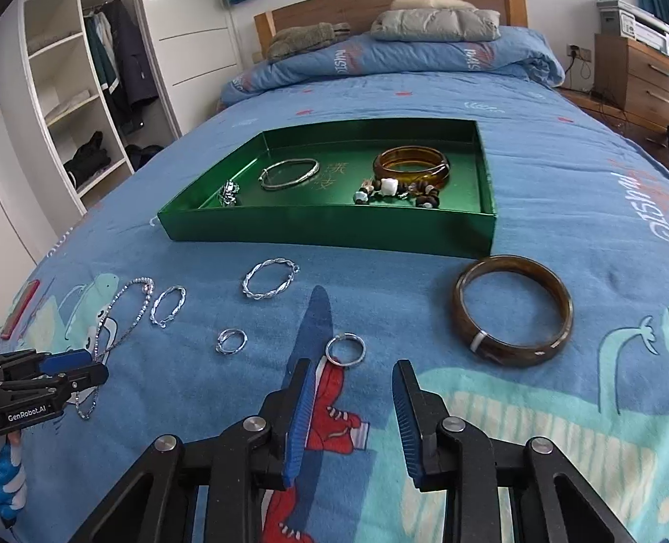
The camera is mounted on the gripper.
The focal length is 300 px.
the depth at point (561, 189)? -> About 8.8 inches from the camera.
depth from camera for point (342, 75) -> 43.0 inches.
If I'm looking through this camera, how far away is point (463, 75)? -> It's 34.5 inches away.
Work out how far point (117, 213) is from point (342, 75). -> They're about 42.0 inches apart.
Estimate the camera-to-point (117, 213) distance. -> It's roughly 17.7 inches from the lens.
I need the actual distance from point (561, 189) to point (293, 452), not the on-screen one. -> Around 12.1 inches, point to point.
